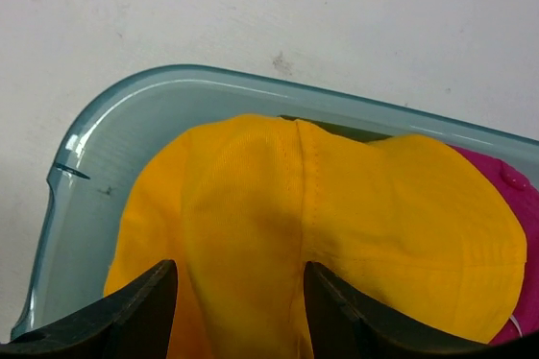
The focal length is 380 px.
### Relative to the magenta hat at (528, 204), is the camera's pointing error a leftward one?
yes

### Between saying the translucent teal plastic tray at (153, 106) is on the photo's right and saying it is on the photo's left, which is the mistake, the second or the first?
the first

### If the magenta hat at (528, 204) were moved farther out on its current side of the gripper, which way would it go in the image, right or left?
right

